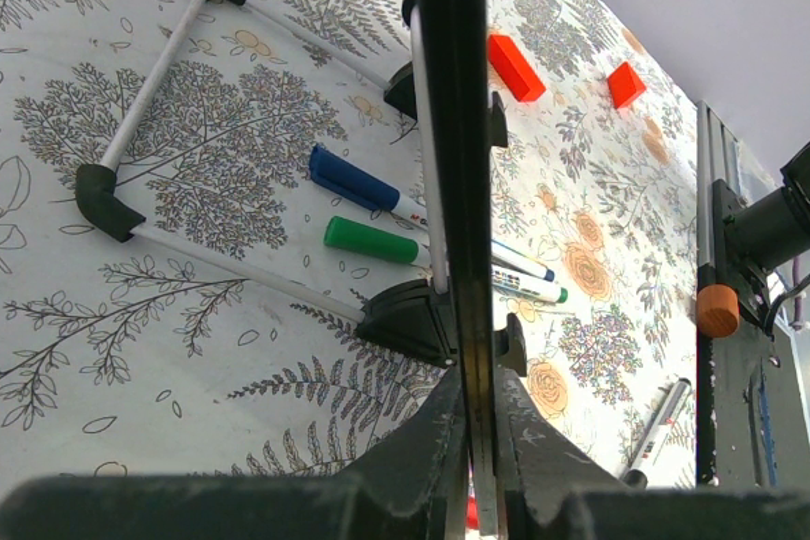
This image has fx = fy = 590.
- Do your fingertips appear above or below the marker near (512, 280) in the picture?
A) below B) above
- A
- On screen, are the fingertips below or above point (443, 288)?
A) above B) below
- B
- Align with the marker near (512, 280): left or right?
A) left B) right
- B
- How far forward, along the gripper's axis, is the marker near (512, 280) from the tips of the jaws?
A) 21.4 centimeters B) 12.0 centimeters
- B
